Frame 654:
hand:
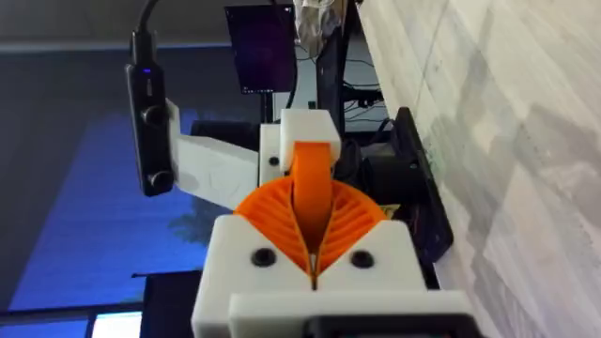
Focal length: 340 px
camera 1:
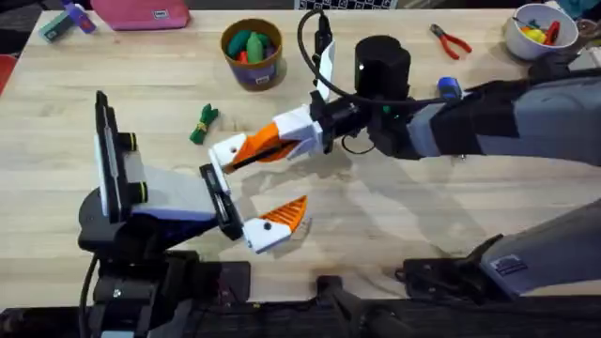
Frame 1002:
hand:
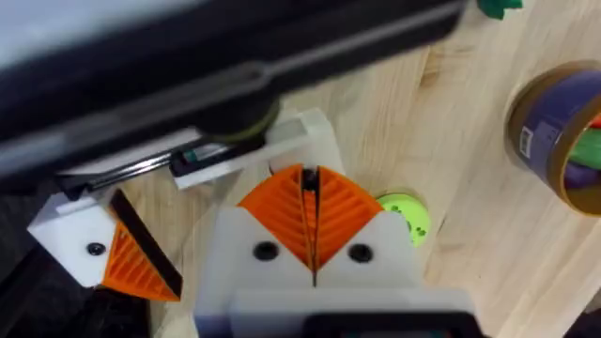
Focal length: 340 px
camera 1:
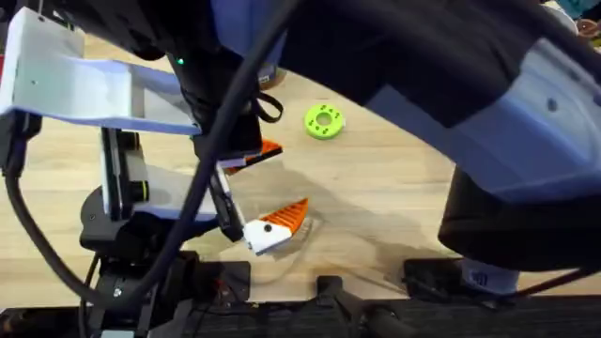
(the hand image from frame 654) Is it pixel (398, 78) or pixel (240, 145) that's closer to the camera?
Between pixel (398, 78) and pixel (240, 145), the one closer to the camera is pixel (240, 145).
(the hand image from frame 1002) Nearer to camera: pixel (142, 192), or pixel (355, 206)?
Between pixel (142, 192) and pixel (355, 206), the one closer to the camera is pixel (355, 206).
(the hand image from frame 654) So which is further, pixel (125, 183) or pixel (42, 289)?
Of pixel (125, 183) and pixel (42, 289), the camera is farther from pixel (125, 183).
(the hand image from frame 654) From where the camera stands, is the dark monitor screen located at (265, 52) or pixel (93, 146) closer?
Between the dark monitor screen located at (265, 52) and pixel (93, 146), the one closer to the camera is the dark monitor screen located at (265, 52).
